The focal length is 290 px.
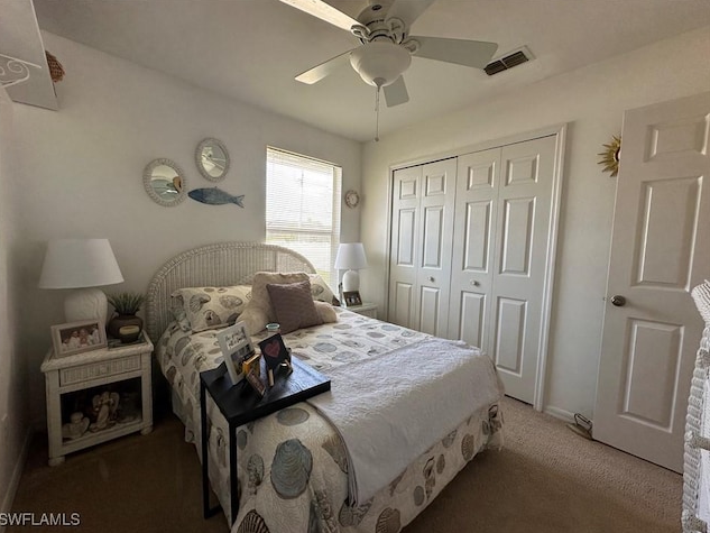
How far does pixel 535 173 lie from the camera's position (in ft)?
7.62

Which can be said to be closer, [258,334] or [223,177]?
[258,334]

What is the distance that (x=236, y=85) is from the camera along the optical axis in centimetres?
233

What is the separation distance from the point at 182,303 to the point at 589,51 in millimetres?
3250

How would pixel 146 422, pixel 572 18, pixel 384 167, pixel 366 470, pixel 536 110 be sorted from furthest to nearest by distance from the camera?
pixel 384 167, pixel 536 110, pixel 146 422, pixel 572 18, pixel 366 470

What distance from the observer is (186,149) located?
93.6 inches

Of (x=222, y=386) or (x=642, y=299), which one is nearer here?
(x=222, y=386)

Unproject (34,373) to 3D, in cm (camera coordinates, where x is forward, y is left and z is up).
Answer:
(188, 208, -69)

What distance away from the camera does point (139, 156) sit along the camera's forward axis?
2166mm

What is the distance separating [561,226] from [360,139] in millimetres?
2346

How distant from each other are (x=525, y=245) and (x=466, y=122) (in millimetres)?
1237

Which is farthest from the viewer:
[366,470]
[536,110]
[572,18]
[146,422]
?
[536,110]

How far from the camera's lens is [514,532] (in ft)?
4.40

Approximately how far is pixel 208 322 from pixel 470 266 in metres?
2.26

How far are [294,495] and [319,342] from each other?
96cm

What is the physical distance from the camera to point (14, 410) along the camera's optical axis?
60.6 inches

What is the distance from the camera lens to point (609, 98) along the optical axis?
197 centimetres

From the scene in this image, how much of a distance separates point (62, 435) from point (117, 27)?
2391 mm

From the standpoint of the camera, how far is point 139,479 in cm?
155

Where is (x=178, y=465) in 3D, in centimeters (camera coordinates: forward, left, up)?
(166, 100, -113)

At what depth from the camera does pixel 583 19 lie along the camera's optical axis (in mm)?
1599

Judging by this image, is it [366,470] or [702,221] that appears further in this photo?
[702,221]

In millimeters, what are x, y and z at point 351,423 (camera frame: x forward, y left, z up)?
(1063, 13, -571)
